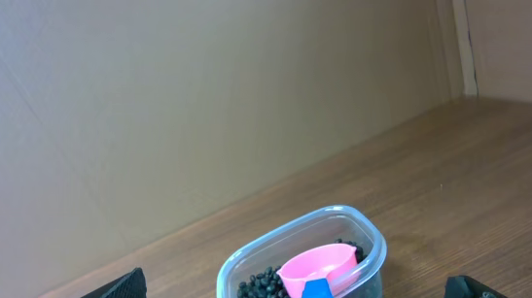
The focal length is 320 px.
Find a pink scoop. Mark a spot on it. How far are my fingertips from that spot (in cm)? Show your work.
Where the fingertips would meet: at (298, 289), depth ≈ 9.5 cm
Pink scoop: at (329, 260), depth ≈ 29.5 cm
Ahead = object depth − fingertip depth = 29.5 − 9.5 = 20.0 cm
Right of the fingertips ≈ 2.8 cm
Down from the fingertips ≈ 4.6 cm
Total distance = √(ahead² + right² + down²) = √(20.0² + 2.8² + 4.6²) = 20.7 cm
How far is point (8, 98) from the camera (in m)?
0.487
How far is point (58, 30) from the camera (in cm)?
47.6
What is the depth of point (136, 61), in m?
0.516
